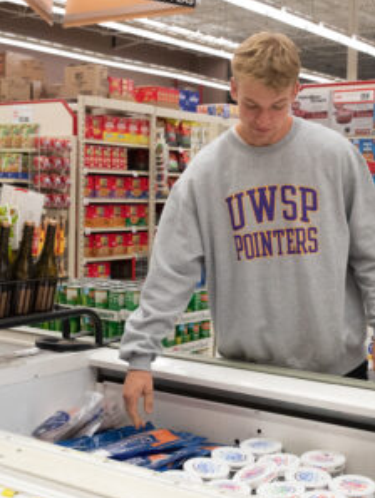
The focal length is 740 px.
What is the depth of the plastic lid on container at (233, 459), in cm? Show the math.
Edges: (210, 454), (255, 460)
True size ≈ 10.2 cm
Size in the image = √((255 - 210)² + (460 - 454)²) = 45 px
Depth = focal length × true size / size in the image = 740 × 10.2 / 45 = 167.7 cm
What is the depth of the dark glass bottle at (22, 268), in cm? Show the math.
Edges: (24, 222), (21, 315)
True size ≈ 26.9 cm
Size in the image = √((24 - 21)² + (315 - 222)²) = 93 px
Depth = focal length × true size / size in the image = 740 × 26.9 / 93 = 214.0 cm
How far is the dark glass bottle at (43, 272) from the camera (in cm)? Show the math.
Edges: (49, 222), (46, 311)
True size ≈ 27.5 cm
Size in the image = √((49 - 46)² + (311 - 222)²) = 89 px
Depth = focal length × true size / size in the image = 740 × 27.5 / 89 = 228.7 cm
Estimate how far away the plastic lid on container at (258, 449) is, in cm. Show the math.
Edges: (241, 449), (281, 443)
True size ≈ 9.5 cm
Size in the image = √((281 - 241)² + (449 - 443)²) = 40 px
Depth = focal length × true size / size in the image = 740 × 9.5 / 40 = 175.8 cm
